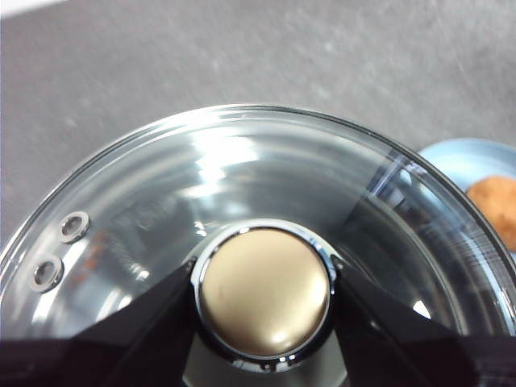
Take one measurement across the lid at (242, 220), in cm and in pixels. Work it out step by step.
Actual span ≈ 20.7 cm
Edges: (25, 222), (483, 219)
Apparent span = √((483 - 25)² + (222 - 219)²) = 458 px
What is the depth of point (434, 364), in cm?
6.3
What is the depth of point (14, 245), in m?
0.165
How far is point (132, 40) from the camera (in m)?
0.474
